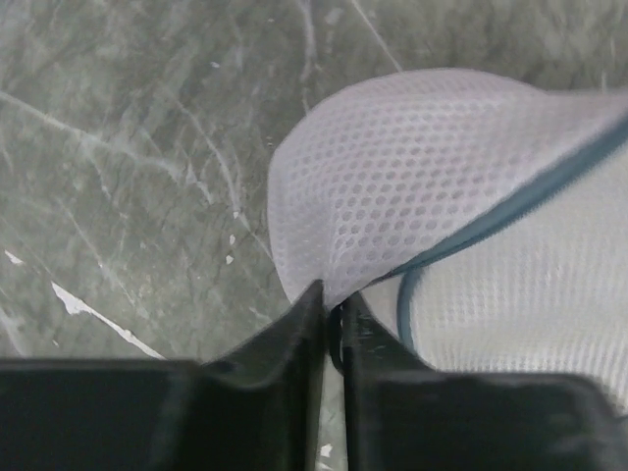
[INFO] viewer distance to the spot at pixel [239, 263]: 22.8 cm.
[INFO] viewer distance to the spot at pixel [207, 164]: 22.1 cm.
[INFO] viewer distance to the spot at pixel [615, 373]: 18.1 cm.
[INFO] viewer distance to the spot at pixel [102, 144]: 22.6 cm.
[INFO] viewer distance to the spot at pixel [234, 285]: 23.0 cm.
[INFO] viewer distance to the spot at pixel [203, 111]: 21.7 cm.
